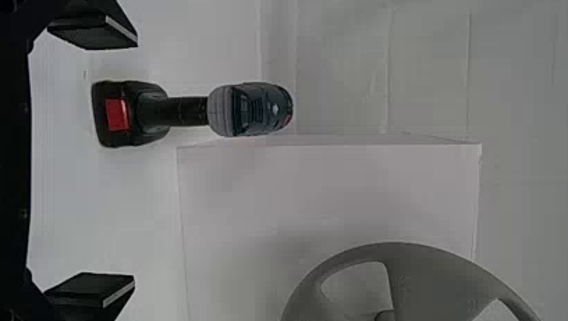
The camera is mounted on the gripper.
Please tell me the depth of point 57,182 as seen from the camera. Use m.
0.247 metres.

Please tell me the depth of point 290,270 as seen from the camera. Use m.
0.426 metres.

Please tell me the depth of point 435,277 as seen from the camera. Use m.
0.290 metres.

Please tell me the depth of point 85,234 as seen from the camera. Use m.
0.273 metres.

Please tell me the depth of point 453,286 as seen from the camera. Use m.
0.285 metres.

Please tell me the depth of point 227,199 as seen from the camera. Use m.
0.426 metres.

